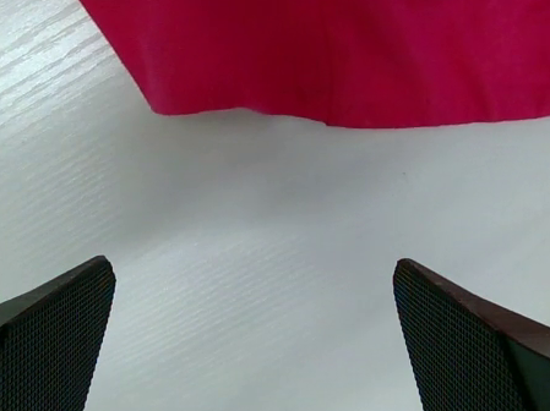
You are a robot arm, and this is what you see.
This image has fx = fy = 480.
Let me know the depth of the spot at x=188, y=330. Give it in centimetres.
21.9cm

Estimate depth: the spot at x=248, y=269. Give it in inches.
8.4in

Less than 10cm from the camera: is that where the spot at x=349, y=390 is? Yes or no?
No

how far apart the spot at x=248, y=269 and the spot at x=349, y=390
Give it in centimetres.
9.3cm

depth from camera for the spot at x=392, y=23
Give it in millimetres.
187mm

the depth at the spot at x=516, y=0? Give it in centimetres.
19.5cm

